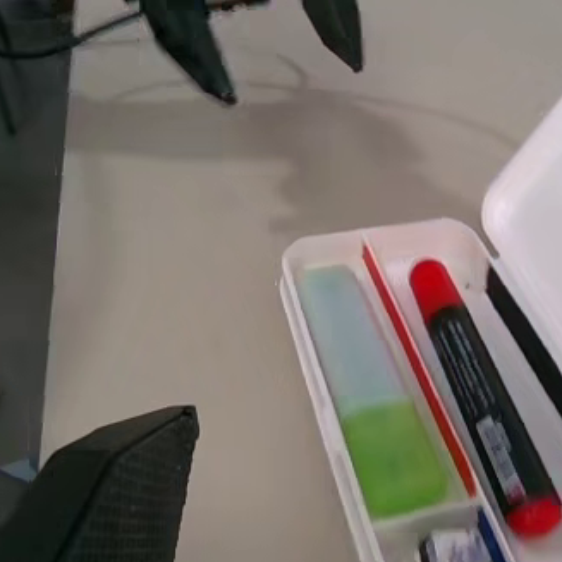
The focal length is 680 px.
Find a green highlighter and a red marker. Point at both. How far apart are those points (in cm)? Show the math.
Green highlighter: at (399, 471), depth ≈ 21.7 cm
Red marker: at (530, 504), depth ≈ 21.0 cm
Gap in the image plane ≈ 4.1 cm
Depth gap = 21.7 - 21.0 = 0.7 cm
Total distance = sqrt(gap in the image plane^2 + depth gap^2) = sqrt(4.1^2 + 0.7^2) = 4.2 cm
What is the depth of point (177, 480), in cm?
9.4
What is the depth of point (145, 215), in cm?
32.1
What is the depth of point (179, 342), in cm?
27.1
